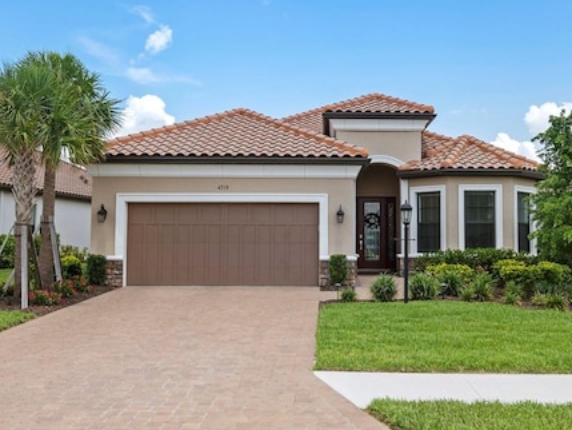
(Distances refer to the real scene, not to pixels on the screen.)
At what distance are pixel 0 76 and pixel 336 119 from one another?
31.7ft

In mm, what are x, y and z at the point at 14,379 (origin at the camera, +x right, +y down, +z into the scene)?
(-3194, 1942, 6763)

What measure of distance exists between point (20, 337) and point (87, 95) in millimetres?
6766

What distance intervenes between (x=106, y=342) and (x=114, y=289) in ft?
19.9

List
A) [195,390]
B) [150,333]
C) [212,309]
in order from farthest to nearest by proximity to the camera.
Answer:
[212,309]
[150,333]
[195,390]

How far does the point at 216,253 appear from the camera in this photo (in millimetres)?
14756

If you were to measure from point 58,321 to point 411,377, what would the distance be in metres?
7.12

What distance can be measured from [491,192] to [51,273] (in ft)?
39.5

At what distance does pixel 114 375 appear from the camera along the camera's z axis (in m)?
6.82

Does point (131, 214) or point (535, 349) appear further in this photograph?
point (131, 214)

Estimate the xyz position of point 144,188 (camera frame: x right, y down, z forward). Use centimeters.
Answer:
(-378, -71, 1491)

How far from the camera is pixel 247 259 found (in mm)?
14672

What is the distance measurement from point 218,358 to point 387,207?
12.1 meters

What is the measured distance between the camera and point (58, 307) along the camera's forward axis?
1197 cm

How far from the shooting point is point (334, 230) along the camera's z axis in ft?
47.6

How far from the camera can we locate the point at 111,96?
14225 mm

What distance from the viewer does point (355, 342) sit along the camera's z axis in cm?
806

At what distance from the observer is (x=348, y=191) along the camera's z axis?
14591 mm

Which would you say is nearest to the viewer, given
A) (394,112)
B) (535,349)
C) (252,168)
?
(535,349)

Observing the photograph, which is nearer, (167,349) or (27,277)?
(167,349)

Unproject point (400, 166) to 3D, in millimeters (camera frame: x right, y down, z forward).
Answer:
(3790, -1606, 17386)

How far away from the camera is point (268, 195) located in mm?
14678
